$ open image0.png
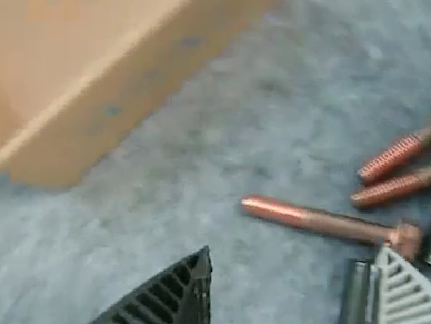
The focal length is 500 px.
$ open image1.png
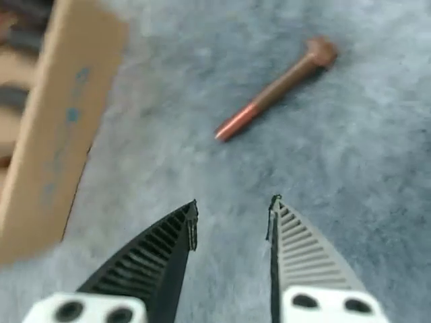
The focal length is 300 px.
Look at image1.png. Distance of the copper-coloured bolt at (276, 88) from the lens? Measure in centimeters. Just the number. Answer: 16.2
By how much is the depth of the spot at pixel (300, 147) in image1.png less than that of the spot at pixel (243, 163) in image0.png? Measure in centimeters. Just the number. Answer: 6.9
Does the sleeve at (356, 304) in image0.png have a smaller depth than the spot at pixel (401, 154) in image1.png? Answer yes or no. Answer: No.
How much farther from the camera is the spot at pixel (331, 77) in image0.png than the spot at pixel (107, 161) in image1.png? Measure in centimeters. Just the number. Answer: 3.4
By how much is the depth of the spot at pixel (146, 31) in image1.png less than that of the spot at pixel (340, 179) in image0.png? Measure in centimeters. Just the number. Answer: 3.5
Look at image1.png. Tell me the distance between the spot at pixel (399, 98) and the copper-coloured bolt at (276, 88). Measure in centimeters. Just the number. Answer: 6.0
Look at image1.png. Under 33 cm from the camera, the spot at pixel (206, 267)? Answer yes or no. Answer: Yes.
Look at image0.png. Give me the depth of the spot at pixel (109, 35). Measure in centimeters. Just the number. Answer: 26.8
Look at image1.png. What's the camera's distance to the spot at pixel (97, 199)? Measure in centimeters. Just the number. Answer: 20.4
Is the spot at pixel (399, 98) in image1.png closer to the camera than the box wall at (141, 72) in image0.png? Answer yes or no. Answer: Yes.
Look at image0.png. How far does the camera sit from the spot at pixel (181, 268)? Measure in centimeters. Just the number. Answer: 12.1
